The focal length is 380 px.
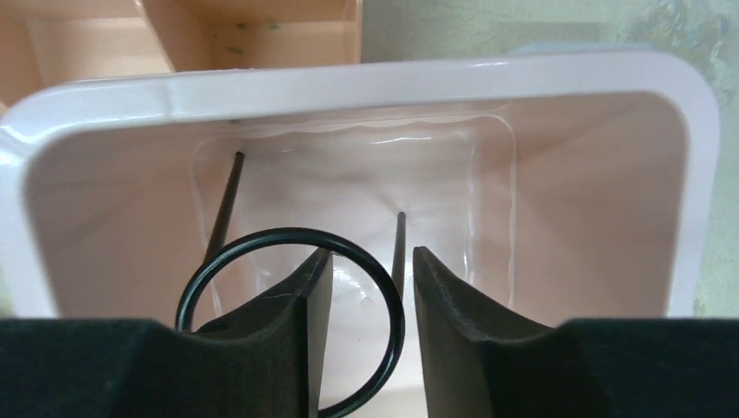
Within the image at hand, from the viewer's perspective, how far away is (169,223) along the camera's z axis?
0.556 ft

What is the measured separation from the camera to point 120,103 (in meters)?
0.093

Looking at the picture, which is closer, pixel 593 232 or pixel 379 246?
pixel 593 232

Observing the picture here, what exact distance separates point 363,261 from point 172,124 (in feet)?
0.228

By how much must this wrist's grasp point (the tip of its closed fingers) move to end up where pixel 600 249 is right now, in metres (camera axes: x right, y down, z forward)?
(0.099, 0.000, 0.014)

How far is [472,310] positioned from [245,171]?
196 mm

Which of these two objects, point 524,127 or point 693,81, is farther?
point 524,127

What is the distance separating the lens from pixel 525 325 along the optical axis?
2.92 inches

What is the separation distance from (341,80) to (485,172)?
184 millimetres

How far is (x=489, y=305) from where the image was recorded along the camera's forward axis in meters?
0.088

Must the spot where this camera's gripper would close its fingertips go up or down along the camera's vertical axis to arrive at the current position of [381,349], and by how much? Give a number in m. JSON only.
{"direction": "down", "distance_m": 0.087}

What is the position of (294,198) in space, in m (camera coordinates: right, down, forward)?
(-0.054, -0.011, 0.250)

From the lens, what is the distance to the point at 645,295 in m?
0.143

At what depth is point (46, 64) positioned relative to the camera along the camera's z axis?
184 millimetres

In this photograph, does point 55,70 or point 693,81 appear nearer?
point 693,81

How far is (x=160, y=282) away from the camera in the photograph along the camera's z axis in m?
0.158

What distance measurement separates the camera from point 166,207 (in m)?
0.168

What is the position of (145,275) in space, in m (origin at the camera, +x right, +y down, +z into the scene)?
(-0.090, 0.023, 0.146)

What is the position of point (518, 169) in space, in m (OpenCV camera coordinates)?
(0.084, -0.027, 0.223)

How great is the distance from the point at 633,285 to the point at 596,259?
0.073 ft

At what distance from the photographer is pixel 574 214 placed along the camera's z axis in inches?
7.01

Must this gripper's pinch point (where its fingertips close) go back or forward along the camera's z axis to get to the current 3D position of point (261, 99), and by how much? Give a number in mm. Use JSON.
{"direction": "back", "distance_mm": 52}

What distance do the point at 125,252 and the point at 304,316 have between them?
0.284 feet

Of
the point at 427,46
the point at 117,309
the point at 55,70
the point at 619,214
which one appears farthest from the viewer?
the point at 427,46

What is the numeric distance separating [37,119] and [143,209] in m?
0.059

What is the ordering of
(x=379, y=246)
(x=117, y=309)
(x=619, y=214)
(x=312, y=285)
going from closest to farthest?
(x=312, y=285), (x=117, y=309), (x=619, y=214), (x=379, y=246)

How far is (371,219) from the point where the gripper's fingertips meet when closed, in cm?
11.1
